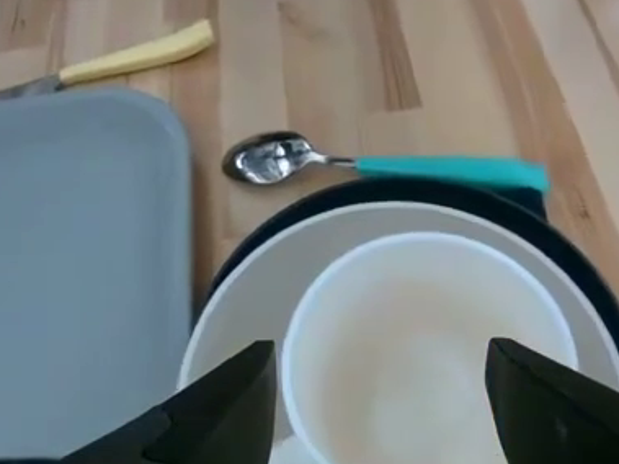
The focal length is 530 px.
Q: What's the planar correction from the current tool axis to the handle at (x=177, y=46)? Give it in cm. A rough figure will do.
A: The gripper should go 12 centimeters to the left and 8 centimeters up.
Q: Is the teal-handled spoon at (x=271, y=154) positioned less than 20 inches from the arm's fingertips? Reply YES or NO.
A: YES.
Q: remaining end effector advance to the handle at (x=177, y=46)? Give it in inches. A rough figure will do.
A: It's 12 inches.
